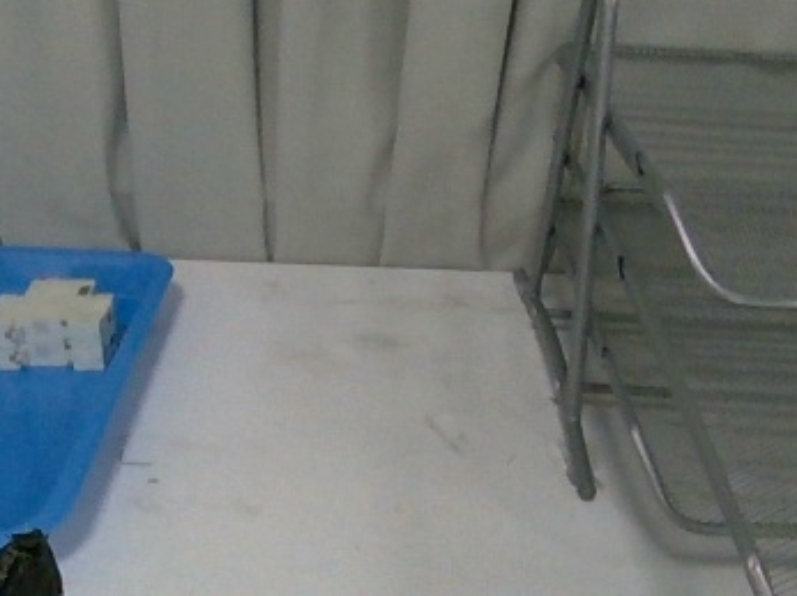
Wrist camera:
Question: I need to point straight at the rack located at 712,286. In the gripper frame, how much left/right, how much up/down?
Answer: To line the gripper up with the rack located at 712,286 in its own frame, it should move 6.0 inches to the right and 4.0 inches down.

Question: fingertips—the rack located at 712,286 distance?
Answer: The rack located at 712,286 is located 12.9 inches from the end effector's fingertips.

